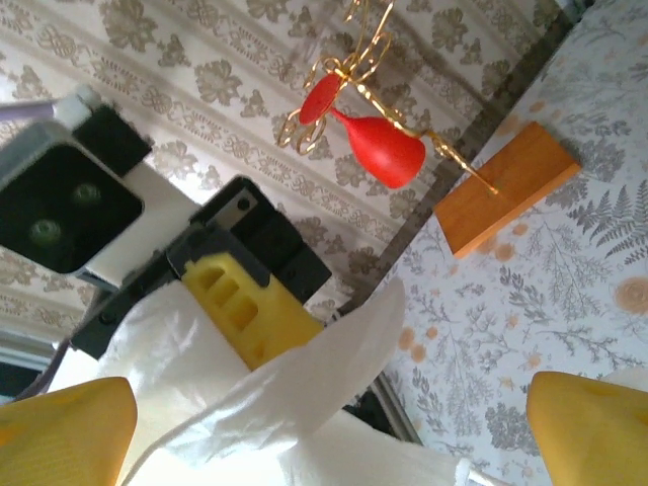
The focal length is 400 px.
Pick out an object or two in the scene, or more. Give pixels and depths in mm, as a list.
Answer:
- wooden block [506,187]: 596 mm

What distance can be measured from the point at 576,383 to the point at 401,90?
67.4 cm

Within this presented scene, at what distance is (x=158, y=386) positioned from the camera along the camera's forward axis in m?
0.122

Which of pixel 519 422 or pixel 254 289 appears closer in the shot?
pixel 254 289

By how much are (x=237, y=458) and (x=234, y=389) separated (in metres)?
0.017

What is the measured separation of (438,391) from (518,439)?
129mm

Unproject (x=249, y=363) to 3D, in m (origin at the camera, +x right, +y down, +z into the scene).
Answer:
(-0.024, 0.037, 0.120)

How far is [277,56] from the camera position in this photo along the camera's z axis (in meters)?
0.605

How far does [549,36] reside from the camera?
711 mm

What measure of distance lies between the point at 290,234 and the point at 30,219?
10.2 centimetres

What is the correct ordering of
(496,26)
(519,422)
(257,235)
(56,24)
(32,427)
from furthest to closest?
(496,26) → (56,24) → (519,422) → (257,235) → (32,427)

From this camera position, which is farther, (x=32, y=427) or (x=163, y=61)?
(x=163, y=61)

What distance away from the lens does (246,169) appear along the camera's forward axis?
67.0cm

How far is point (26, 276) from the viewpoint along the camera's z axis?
65.2 cm

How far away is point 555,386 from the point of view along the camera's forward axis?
84 millimetres

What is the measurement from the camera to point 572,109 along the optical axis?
1.894 feet

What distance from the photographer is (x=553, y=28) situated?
707 millimetres

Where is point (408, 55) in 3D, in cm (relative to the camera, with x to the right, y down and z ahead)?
(13.7, -31.5, 66.0)
